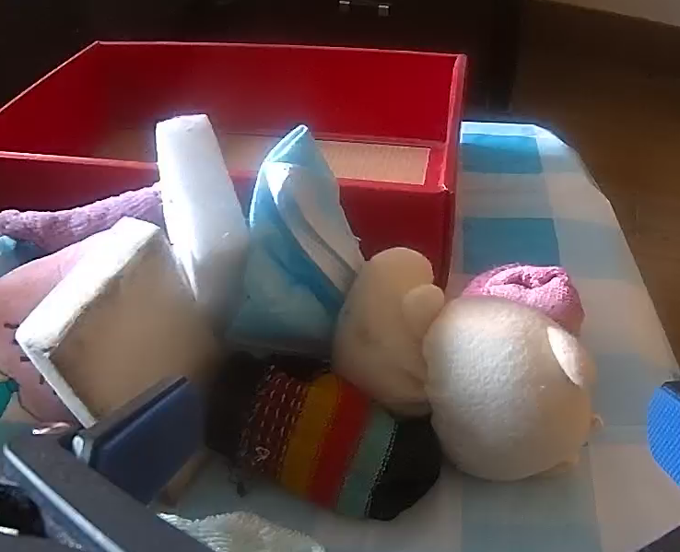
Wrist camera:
* **3D dist the surface at column 124, row 355 to the surface at column 97, row 355 (cm):** 1.2
* **depth reading for the surface at column 622, row 217 (cm):** 88.2
* **the surface at column 124, row 355 distance to camera (cm):** 22.0
* **distance from camera to the surface at column 20, row 405 (cm):** 23.8
* **the surface at column 97, row 355-the surface at column 320, row 407 closer to camera:** surface at column 97, row 355
